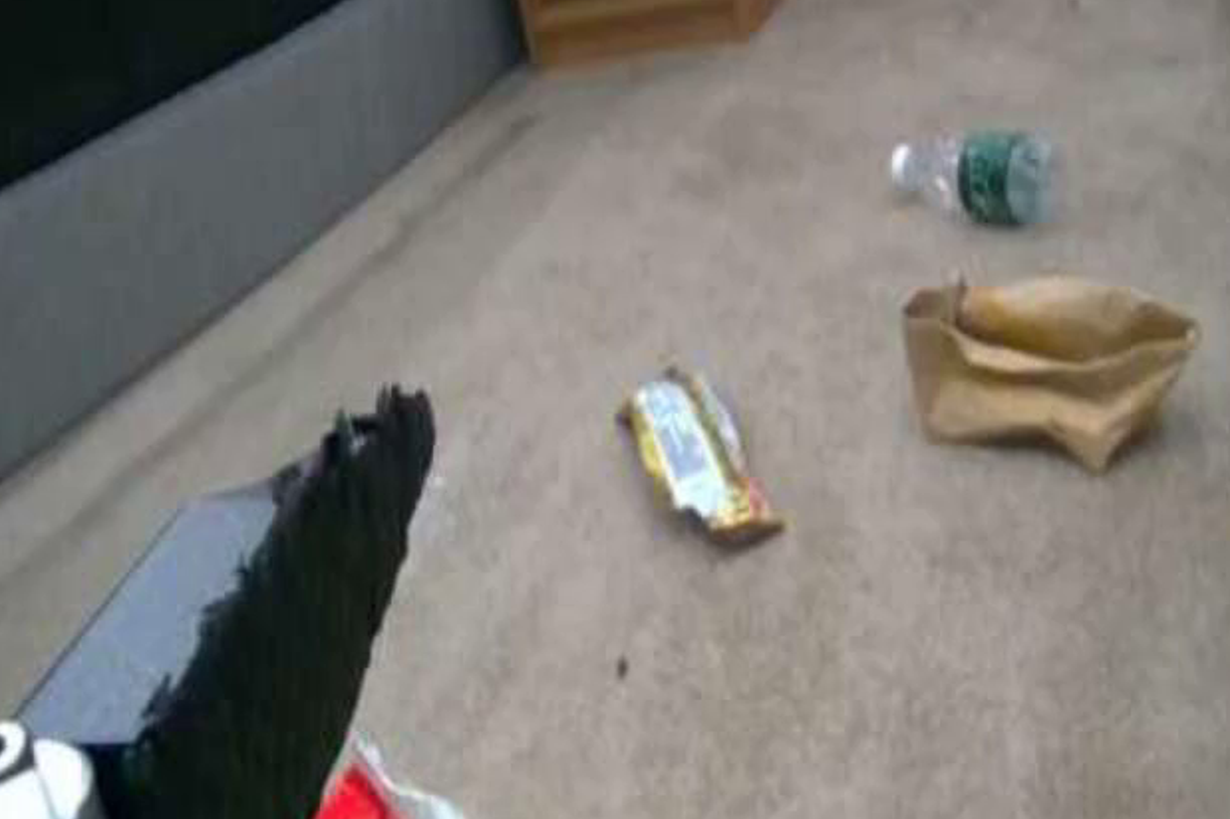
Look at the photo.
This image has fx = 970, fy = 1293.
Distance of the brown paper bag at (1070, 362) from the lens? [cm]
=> ~65.3 centimeters
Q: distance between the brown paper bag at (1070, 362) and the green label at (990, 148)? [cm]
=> ~27.6 centimeters
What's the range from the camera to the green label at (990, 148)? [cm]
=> ~87.9 centimeters
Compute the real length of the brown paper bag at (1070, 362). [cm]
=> ~16.8 centimeters
